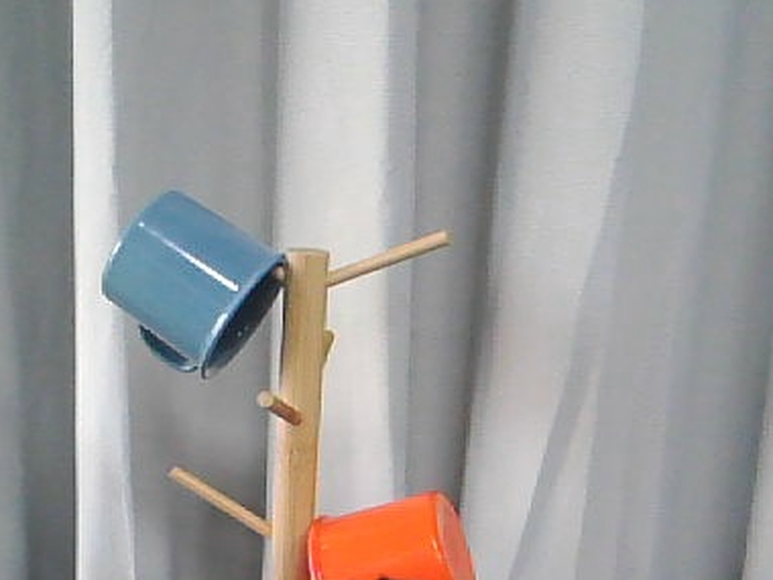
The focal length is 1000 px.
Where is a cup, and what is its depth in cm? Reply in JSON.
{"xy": [190, 273], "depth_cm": 47.9}
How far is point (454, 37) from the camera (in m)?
0.588
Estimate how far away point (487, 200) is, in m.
0.608
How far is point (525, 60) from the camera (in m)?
0.568
